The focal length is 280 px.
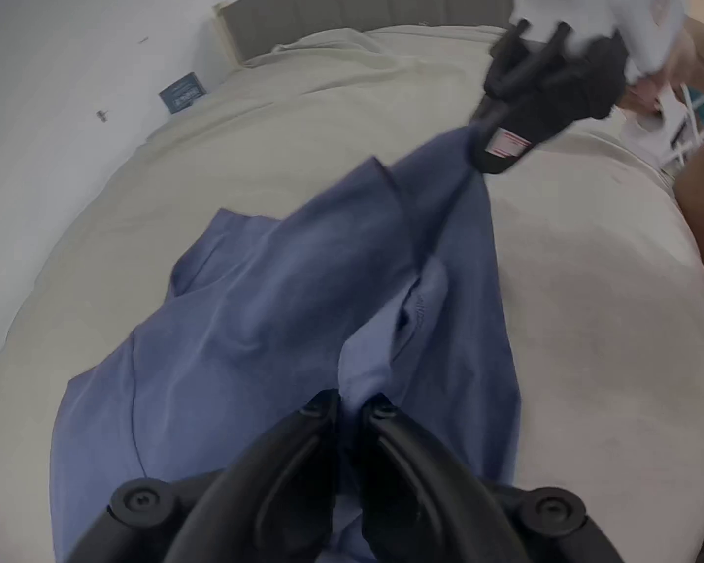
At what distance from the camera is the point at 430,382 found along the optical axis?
130mm

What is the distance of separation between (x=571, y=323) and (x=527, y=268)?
45 mm

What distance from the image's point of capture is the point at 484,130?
0.418ft

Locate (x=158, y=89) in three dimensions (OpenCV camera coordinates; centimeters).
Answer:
(-66.6, -65.4, 65.2)

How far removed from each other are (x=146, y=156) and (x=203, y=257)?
0.513 meters

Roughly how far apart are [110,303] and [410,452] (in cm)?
30.7

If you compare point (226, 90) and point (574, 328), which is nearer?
point (574, 328)

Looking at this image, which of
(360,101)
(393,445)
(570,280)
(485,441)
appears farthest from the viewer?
(360,101)

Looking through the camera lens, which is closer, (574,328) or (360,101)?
(574,328)

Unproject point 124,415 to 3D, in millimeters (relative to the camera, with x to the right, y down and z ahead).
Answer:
(-167, 100, 145)

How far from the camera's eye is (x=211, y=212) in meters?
0.254

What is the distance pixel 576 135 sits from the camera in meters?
0.224

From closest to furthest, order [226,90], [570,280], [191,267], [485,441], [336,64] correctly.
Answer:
[485,441] < [570,280] < [191,267] < [336,64] < [226,90]

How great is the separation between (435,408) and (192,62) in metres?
1.243

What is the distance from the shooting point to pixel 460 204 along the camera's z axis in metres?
0.158

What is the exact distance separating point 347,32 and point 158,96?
66.0cm

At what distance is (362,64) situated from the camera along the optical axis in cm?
43.0

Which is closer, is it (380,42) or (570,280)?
(570,280)

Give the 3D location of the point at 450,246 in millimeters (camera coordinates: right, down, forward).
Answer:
(58, -20, 157)

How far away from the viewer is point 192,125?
19.24 inches

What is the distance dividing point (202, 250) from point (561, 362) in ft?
0.875

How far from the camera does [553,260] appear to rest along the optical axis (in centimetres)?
15.2

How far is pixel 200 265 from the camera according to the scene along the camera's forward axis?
0.207m
